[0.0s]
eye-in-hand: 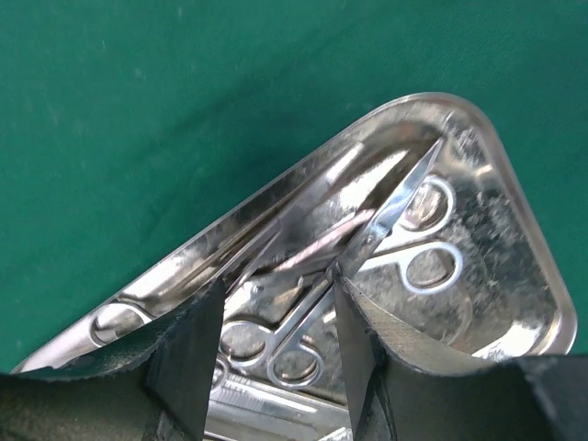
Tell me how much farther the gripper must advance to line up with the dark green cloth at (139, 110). 3.2 centimetres
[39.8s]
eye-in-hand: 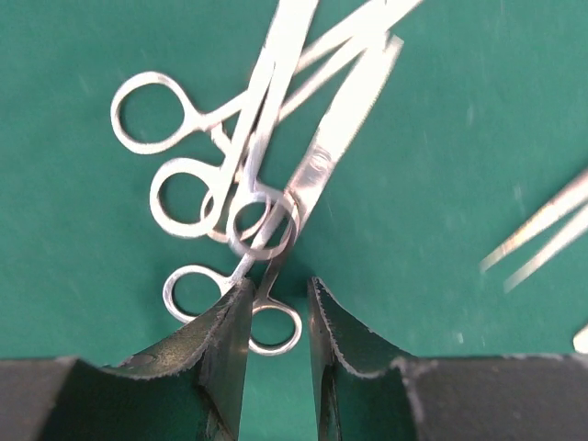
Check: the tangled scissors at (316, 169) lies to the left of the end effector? no
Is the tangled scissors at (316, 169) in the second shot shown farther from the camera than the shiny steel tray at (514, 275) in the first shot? no
